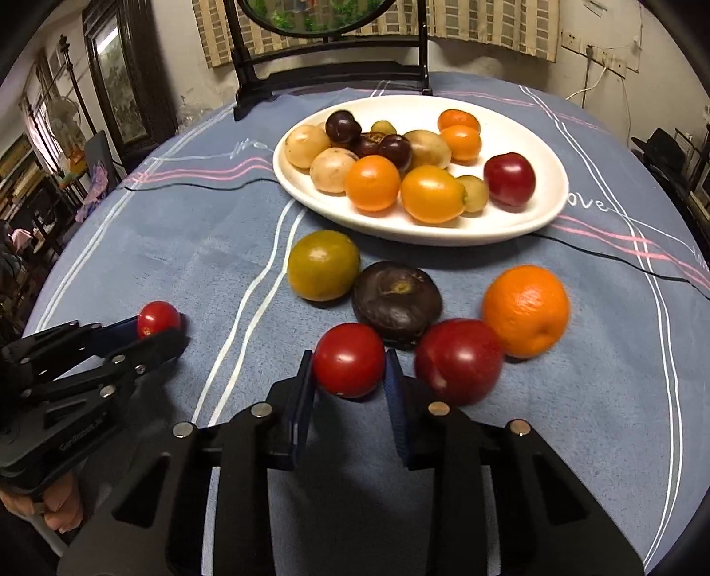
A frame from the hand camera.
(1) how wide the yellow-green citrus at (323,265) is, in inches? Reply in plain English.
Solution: 1.5in, roughly.
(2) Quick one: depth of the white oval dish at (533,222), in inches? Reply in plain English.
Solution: I'd say 5.0in.
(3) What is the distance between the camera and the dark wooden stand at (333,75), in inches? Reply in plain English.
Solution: Maybe 15.1in.
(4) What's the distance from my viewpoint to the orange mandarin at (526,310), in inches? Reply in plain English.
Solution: 3.8in.
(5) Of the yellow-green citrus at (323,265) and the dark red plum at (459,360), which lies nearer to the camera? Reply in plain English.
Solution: The dark red plum sits closer.
